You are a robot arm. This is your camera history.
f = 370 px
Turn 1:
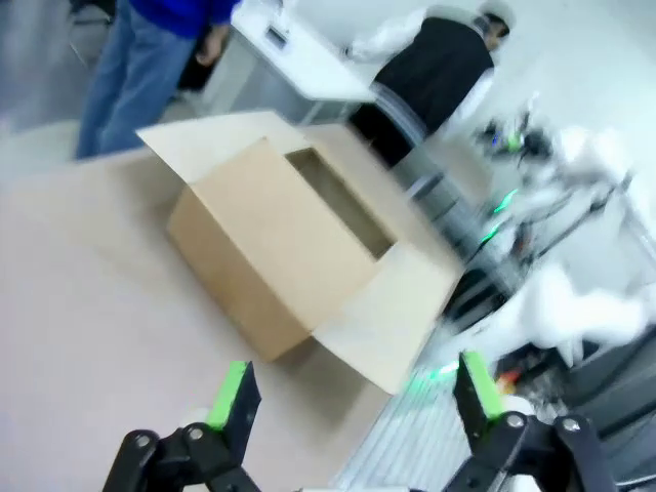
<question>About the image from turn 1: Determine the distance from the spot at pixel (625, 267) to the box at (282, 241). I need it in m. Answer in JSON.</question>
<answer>{"result_m": 3.55}</answer>
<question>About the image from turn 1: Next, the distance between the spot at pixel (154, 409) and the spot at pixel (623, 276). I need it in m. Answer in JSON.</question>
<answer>{"result_m": 3.73}</answer>
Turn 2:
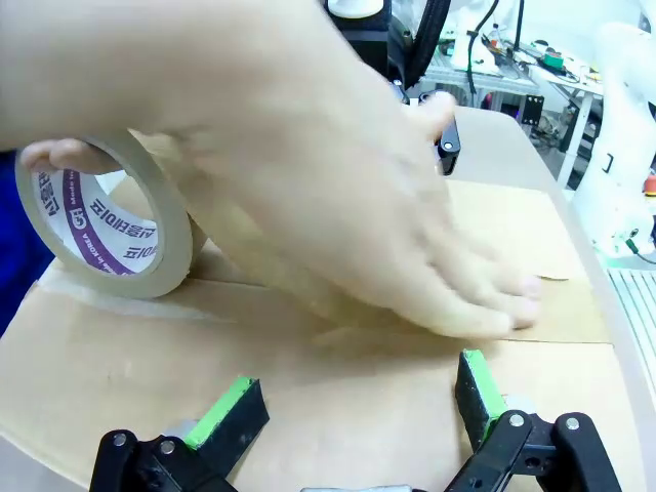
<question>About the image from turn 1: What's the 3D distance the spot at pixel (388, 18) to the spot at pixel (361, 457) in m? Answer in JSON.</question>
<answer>{"result_m": 2.65}</answer>
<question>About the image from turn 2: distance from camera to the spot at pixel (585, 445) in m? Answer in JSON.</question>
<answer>{"result_m": 0.07}</answer>
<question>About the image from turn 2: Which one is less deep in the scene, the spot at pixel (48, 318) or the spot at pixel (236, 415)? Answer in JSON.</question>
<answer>{"result": "spot at pixel (236, 415)"}</answer>
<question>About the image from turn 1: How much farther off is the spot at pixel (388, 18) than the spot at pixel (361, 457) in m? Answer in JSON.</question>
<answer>{"result_m": 1.62}</answer>
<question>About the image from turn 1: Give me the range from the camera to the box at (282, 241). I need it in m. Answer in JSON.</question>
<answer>{"result_m": 0.46}</answer>
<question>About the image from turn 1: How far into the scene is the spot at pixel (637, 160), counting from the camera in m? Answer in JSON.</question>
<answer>{"result_m": 2.27}</answer>
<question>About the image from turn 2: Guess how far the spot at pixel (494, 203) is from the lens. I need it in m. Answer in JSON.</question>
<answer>{"result_m": 0.25}</answer>
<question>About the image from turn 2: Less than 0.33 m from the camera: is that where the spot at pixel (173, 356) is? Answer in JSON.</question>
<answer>{"result": true}</answer>
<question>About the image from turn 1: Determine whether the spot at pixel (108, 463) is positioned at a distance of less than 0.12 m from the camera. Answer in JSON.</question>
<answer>{"result": false}</answer>
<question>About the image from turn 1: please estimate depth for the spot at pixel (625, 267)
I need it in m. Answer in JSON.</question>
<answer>{"result_m": 2.64}</answer>
